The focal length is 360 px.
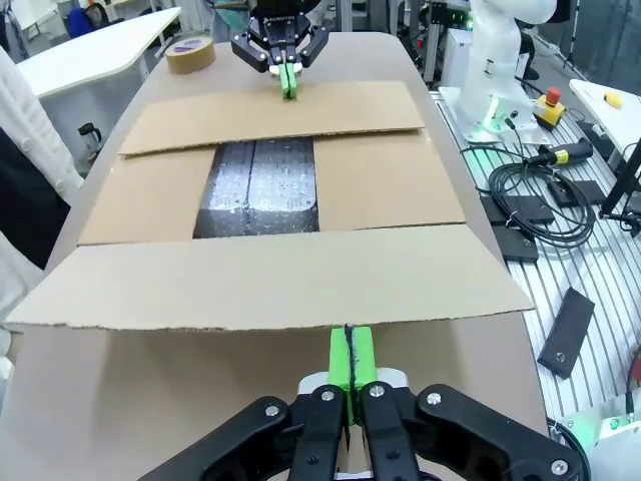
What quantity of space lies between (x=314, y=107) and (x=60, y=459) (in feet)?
1.58

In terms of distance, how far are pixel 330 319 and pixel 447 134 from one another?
1.478 ft

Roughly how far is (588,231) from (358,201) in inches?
21.15

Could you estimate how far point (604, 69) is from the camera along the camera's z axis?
2365mm

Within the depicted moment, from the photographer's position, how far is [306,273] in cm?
22.5

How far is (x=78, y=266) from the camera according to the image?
25.3cm

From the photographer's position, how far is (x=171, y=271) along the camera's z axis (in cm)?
23.6

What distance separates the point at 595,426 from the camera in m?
0.36

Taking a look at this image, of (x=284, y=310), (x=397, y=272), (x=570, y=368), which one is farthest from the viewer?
(x=570, y=368)

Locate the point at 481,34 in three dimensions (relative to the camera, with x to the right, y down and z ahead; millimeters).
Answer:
(341, -439, 616)

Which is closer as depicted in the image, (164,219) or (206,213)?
(164,219)

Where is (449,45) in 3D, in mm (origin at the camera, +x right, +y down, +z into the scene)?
(772, -1173, 1820)

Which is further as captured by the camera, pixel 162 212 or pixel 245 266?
pixel 162 212

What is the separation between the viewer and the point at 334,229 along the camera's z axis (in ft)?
0.96

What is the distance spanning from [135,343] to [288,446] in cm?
31.4

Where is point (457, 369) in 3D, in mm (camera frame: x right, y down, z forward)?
(133, 119, 317)

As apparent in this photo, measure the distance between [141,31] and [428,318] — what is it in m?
1.33

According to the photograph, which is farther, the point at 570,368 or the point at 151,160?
the point at 570,368

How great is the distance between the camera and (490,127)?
0.74 metres

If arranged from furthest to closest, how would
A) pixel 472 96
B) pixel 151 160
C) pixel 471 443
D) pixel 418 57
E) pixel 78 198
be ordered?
1. pixel 418 57
2. pixel 472 96
3. pixel 78 198
4. pixel 151 160
5. pixel 471 443

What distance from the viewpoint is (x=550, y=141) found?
74.3cm

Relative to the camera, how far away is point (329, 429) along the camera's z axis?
0.292 feet
